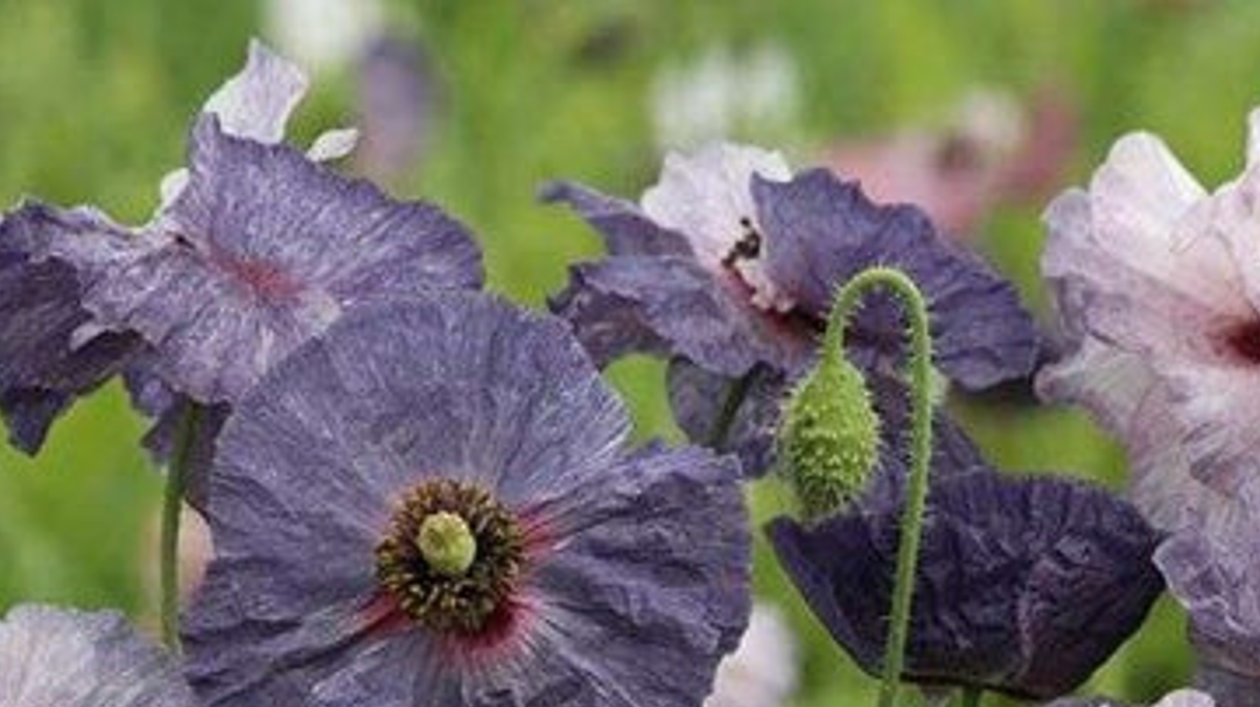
the green seed pod near <827, 439>_width: 1.2 cm
the papaver rhoeas flower near <456, 579> distance from viewpoint: 77.2 cm
the papaver rhoeas flower near <456, 579> to the green seed pod near <827, 439> straight line: 5.1 cm
sensor-to-green seed pod near <827, 439> distance: 78.4 cm
the green seed pod near <827, 439> tip-to-tip length: 2.1 cm
